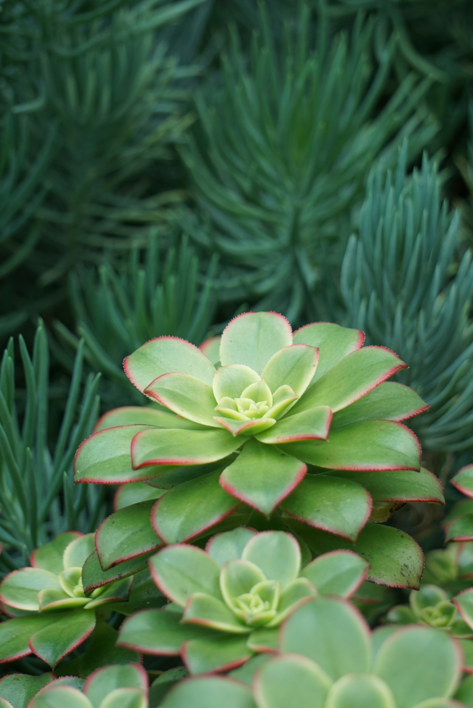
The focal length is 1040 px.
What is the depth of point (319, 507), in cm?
44.6
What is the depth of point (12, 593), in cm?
48.7
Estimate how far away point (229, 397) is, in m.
0.50
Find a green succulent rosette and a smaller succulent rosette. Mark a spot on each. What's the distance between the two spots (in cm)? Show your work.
Green succulent rosette: at (265, 442), depth ≈ 47.4 cm
Smaller succulent rosette: at (233, 596), depth ≈ 42.0 cm
Difference in the image plane ≈ 5.9 cm
Depth difference = 47.4 - 42.0 = 5.4 cm
Distance = √(difference in the image plane² + depth difference²) = √(5.9² + 5.4²) = 8.0 cm
